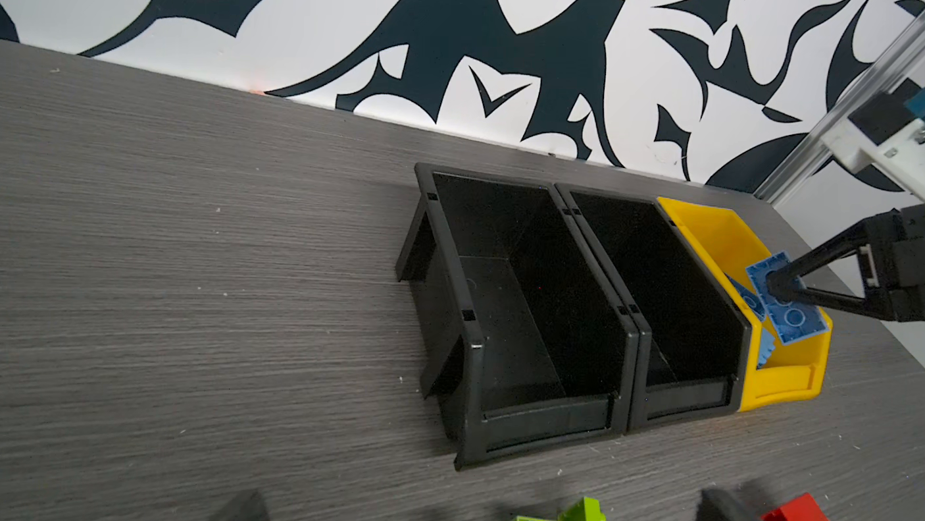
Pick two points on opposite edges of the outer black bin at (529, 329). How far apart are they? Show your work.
Actual span ≈ 18.0 cm
Opposite edges: (488, 175), (548, 444)
Span in pixels = sqrt((548 - 488)^2 + (444 - 175)^2) = 276 px
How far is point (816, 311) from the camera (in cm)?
34.6
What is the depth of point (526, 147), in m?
0.636
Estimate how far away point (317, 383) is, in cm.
26.4
